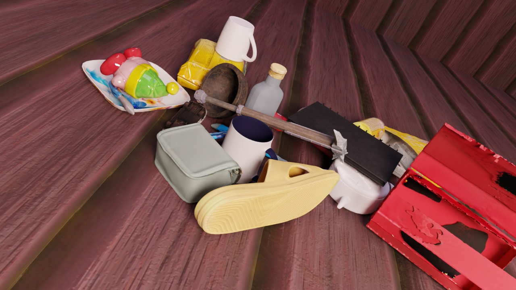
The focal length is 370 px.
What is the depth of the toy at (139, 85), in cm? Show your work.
Opposite edges: (105, 60), (134, 114)
Actual size ≈ 11.7 cm
Apparent size = √((134 − 105)² + (114 − 60)²) = 61 px
Distance = focal length × actual size / apparent size = 370 × 11.7 / 61 = 71.0 cm
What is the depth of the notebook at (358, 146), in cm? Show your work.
Opposite edges: (293, 113), (391, 176)
Actual size ≈ 25.1 cm
Apparent size = √((391 − 293)² + (176 − 113)²) = 117 px
Distance = focal length × actual size / apparent size = 370 × 25.1 / 117 = 79.4 cm
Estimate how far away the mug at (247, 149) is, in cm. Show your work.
Opposite edges: (263, 123), (236, 183)
Actual size ≈ 11.7 cm
Apparent size = √((263 − 236)² + (183 − 123)²) = 66 px
Distance = focal length × actual size / apparent size = 370 × 11.7 / 66 = 65.6 cm
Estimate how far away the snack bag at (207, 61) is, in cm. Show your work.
Opposite edges: (195, 42), (244, 72)
Actual size ≈ 14.6 cm
Apparent size = √((244 − 195)² + (72 − 42)²) = 57 px
Distance = focal length × actual size / apparent size = 370 × 14.6 / 57 = 94.8 cm
